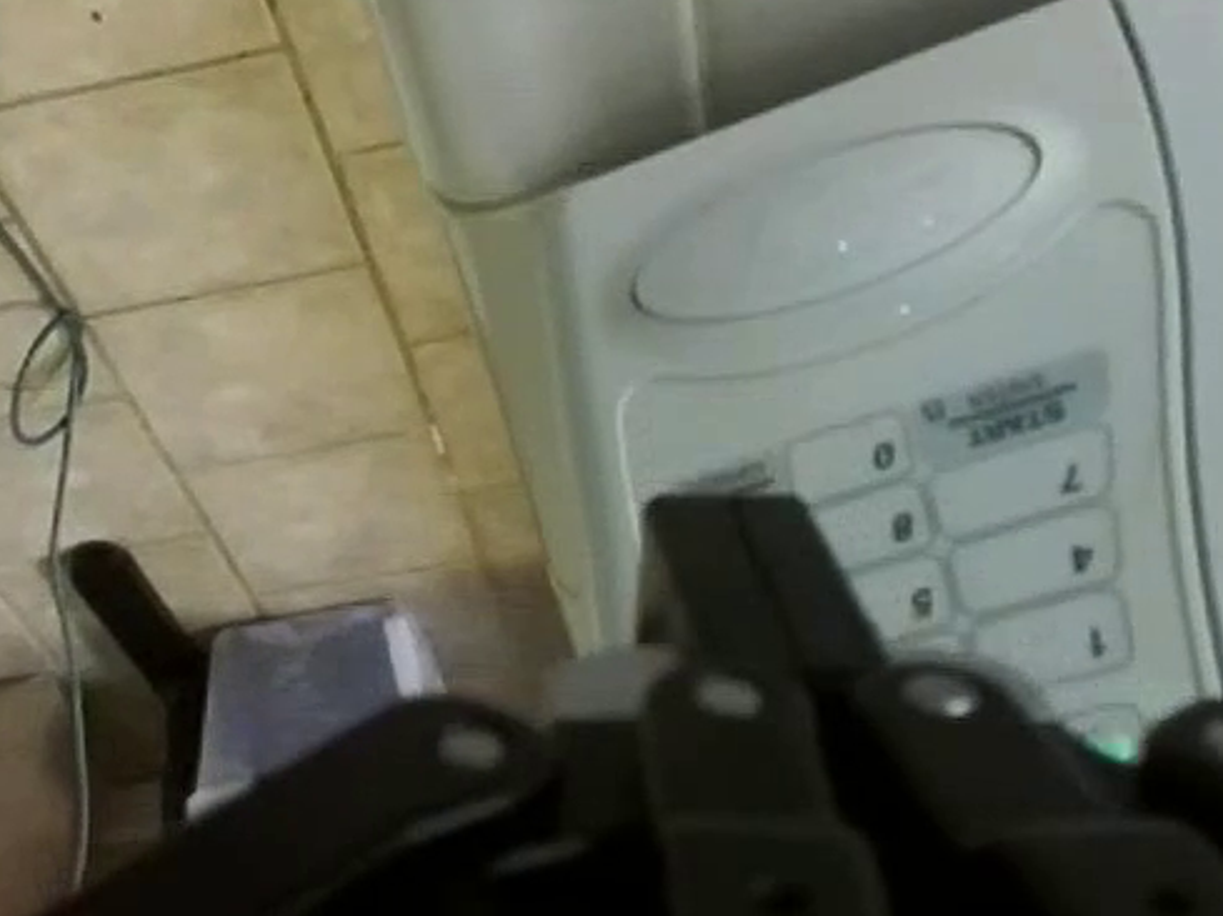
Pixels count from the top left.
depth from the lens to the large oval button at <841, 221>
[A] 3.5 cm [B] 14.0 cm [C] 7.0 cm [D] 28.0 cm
D
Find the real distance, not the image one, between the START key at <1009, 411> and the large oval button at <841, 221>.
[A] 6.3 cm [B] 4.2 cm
B
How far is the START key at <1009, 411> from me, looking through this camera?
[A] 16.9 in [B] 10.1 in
B
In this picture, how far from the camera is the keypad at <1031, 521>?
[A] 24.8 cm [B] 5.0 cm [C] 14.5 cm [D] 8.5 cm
A
